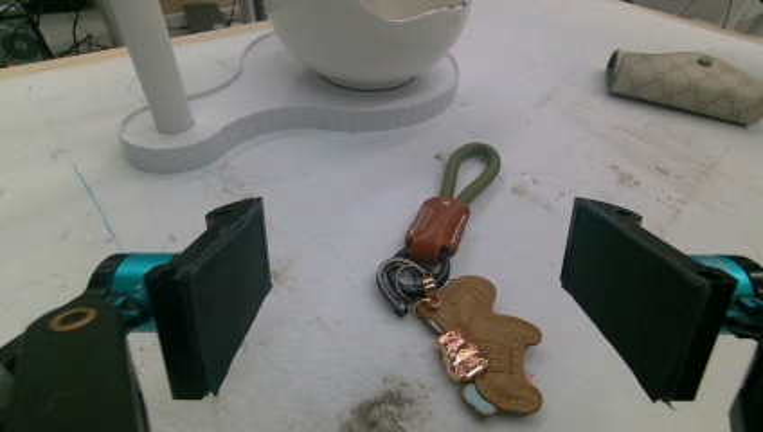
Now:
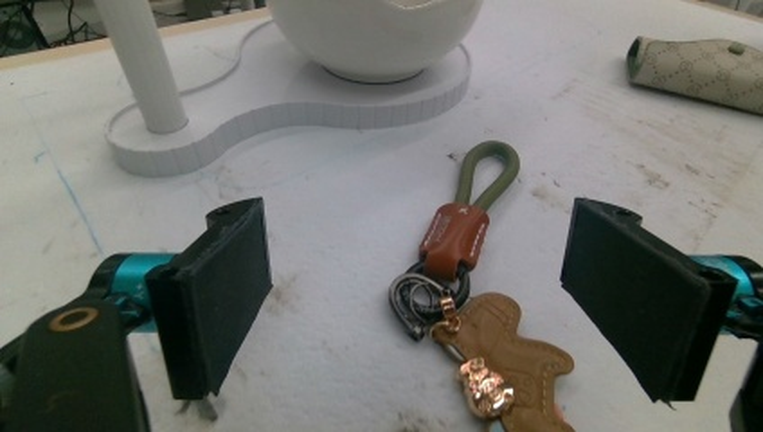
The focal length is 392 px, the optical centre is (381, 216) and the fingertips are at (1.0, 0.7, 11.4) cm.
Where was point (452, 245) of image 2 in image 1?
[436, 233]
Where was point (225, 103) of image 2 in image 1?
[229, 107]
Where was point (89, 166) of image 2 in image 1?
[102, 163]
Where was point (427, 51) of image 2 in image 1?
[417, 60]
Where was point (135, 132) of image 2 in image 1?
[146, 132]
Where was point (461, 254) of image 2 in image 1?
[443, 241]
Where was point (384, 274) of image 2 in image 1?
[372, 259]
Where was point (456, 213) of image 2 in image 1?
[439, 205]
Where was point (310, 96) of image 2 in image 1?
[308, 101]
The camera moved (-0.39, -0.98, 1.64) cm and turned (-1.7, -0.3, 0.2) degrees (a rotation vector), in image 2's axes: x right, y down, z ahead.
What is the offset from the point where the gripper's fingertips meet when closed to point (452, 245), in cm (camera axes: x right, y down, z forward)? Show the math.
Same point in image 1: (436, 233)
Lens distortion: small
Corrected for the turn = (436, 233) rotated by (1.7, 0.3, -0.2) degrees = (438, 221)
Disparity in y = 221 - 245 = -24 px
Pixels from centre = 221 - 216 = 5 px
Depth = (focal length · move down - pixels from centre · move ahead) / disparity = (392 · (-0.98) - 5 · 1.64) / (-24) = (-384.16 - 8.2) / (-24) = -392.36 / (-24) = 16.3 cm
Right of the camera = (x - centre x) · depth / focal length = (452 - 381) · 16.3 / 392 = 3.0 cm
Down from the camera = (y - centre y) · depth / focal length = (245 - 216) · 16.3 / 392 = 1.2 cm
From the fingertips = (right, down, depth) - fingertips = (3.0, 1.2, 16.3) - (1.0, 0.7, 11.4) = (2.0, 0.5, 4.9) cm
Between the fingers? no
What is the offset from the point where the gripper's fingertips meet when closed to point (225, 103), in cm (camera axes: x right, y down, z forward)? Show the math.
Same point in image 1: (229, 107)
Lens distortion: small
Corrected for the turn = (229, 107) rotated by (1.7, 0.3, -0.2) degrees = (230, 95)
Disparity in y = 95 - 103 = -8 px, too small to triangulate
Depth by eye ≈ 22.5 cm
Right of the camera = (x - centre x) · depth / focal length = (225 - 381) · 22.5 / 392 = -9.0 cm
Down from the camera = (y - centre y) · depth / focal length = (103 - 216) · 22.5 / 392 = -6.5 cm
From the fingertips = (right, down, depth) - fingertips = (-9.0, -6.5, 22.5) - (1.0, 0.7, 11.4) = (-10.0, -7.2, 11.1) cm
Between the fingers? no
